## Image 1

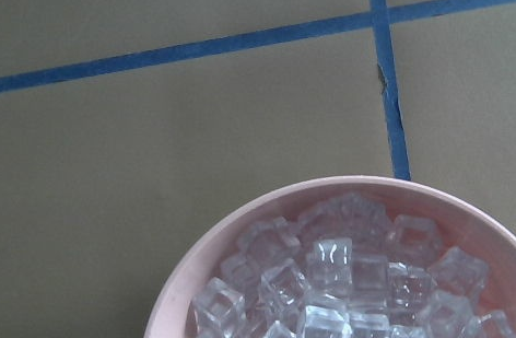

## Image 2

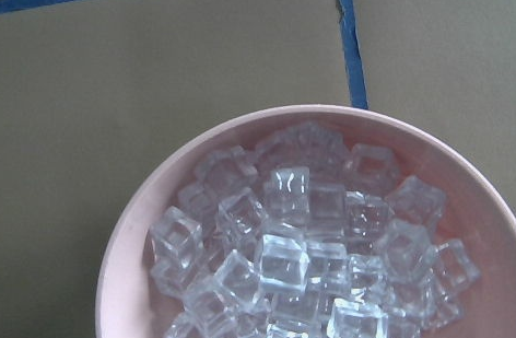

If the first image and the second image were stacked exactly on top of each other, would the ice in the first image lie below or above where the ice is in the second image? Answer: below
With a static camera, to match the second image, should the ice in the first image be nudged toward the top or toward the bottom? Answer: toward the top
